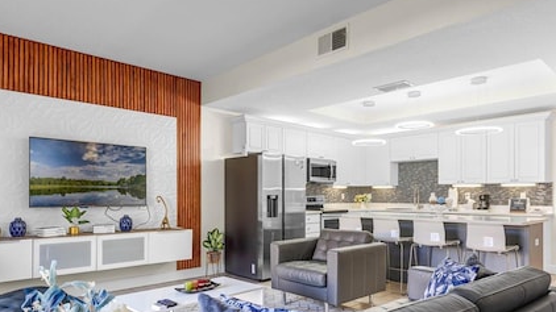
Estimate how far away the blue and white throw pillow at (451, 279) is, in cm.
237.9
